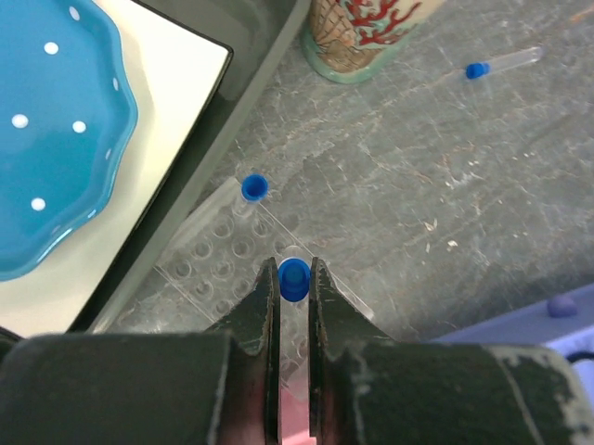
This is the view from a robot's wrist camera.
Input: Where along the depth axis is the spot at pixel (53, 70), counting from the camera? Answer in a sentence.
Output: The depth of the spot at pixel (53, 70) is 20.3 centimeters.
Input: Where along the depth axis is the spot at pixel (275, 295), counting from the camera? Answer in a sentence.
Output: The depth of the spot at pixel (275, 295) is 10.8 centimeters.
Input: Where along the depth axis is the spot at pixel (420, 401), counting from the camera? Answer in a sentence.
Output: The depth of the spot at pixel (420, 401) is 3.0 centimeters.
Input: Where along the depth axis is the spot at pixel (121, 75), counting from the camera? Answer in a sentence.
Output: The depth of the spot at pixel (121, 75) is 19.8 centimeters.
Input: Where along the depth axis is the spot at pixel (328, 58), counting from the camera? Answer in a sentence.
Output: The depth of the spot at pixel (328, 58) is 27.3 centimeters.
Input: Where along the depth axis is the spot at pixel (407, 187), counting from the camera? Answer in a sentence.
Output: The depth of the spot at pixel (407, 187) is 30.1 centimeters.
